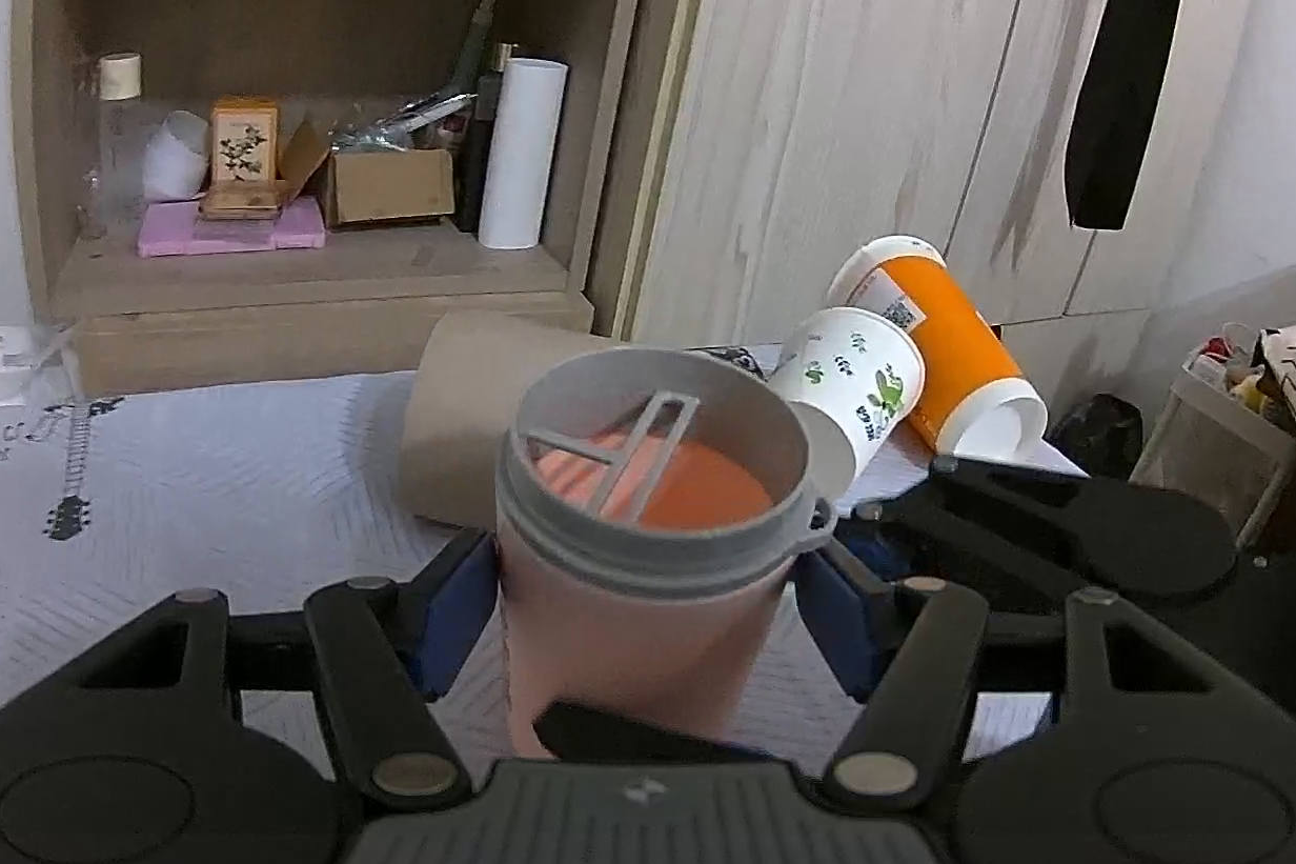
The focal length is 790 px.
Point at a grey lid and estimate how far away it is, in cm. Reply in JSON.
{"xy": [703, 400], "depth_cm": 15.3}
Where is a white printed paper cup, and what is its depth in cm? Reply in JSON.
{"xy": [849, 372], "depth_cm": 32.9}
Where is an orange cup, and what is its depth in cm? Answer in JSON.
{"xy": [977, 409], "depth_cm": 35.5}
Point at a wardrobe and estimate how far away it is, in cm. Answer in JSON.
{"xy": [890, 43], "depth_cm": 65.8}
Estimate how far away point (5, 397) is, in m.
0.561
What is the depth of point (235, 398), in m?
0.308
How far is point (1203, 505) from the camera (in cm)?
15.0
